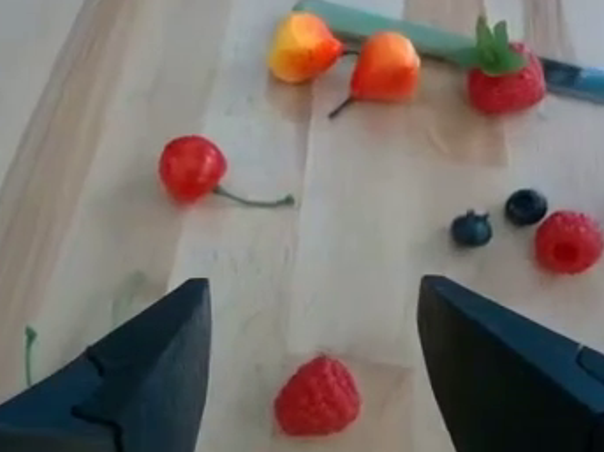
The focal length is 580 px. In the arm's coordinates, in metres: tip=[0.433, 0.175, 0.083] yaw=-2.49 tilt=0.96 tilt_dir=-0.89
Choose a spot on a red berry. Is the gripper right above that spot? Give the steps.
Red berry: pixel (317, 405)
Where the gripper would land: (316, 424)
Error right in the picture ≈ 0.001 m
Error up in the picture ≈ 0.006 m
Picture right, in the arm's axes = (cos(yaw), sin(yaw)) = (cos(-2.49), sin(-2.49)) = (-0.795, -0.606)
Picture up, in the arm's axes = (-sin(yaw), cos(yaw)) = (0.606, -0.795)
Move = error right × picture right + error up × picture up = 0.001 × (-0.795, -0.606) + 0.006 × (0.606, -0.795) = (0.003, -0.005) m
New position = tip + move = (0.433, 0.175) + (0.003, -0.005) = (0.436, 0.170) m
Length of the move = √(0.003² + (-0.005)²) = 0.006 m
Lined up (within 0.02 m)? 0.006 < 0.02, so yes
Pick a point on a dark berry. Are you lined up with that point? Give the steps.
Dark berry: pixel (525, 208)
Where the gripper would land: (316, 424)
Error right in the picture ≈ 0.086 m
Error up in the picture ≈ 0.085 m
Picture right, in the arm's axes = (cos(yaw), sin(yaw)) = (cos(-2.49), sin(-2.49)) = (-0.795, -0.606)
Picture up, in the arm's axes = (-sin(yaw), cos(yaw)) = (0.606, -0.795)
Move = error right × picture right + error up × picture up = 0.086 × (-0.795, -0.606) + 0.085 × (0.606, -0.795) = (-0.017, -0.120) m
New position = tip + move = (0.433, 0.175) + (-0.017, -0.120) = (0.416, 0.055) m
Length of the move = √((-0.017)² + (-0.120)²) = 0.121 m
Lined up (within 0.02 m)? 0.121 ≥ 0.02, so no
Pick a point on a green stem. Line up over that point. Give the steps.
Green stem: pixel (286, 199)
Where the gripper would land: (316, 424)
Error right in the picture ≈ -0.008 m
Error up in the picture ≈ 0.092 m
Picture right, in the arm's axes = (cos(yaw), sin(yaw)) = (cos(-2.49), sin(-2.49)) = (-0.795, -0.606)
Picture up, in the arm's axes = (-sin(yaw), cos(yaw)) = (0.606, -0.795)
Move = error right × picture right + error up × picture up = -0.008 × (-0.795, -0.606) + 0.092 × (0.606, -0.795) = (0.062, -0.068) m
New position = tip + move = (0.433, 0.175) + (0.062, -0.068) = (0.495, 0.107) m
Length of the move = √(0.062² + (-0.068)²) = 0.092 m
Already lined up (within 0.02 m)? 0.092 ≥ 0.02, so no
